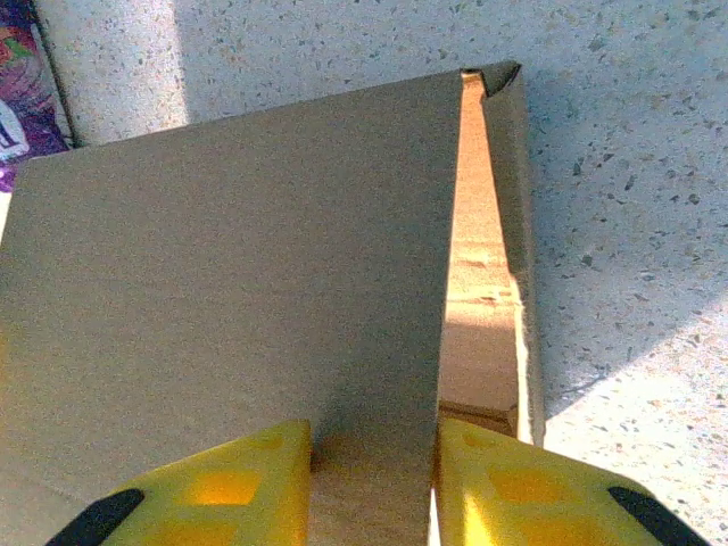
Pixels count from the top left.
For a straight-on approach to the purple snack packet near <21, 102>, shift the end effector 20.2 centimeters left and 5.0 centimeters up.
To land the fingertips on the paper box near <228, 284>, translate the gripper 3.8 centimeters left, 1.9 centimeters up and 3.6 centimeters forward.
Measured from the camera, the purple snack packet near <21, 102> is 25.5 centimeters away.
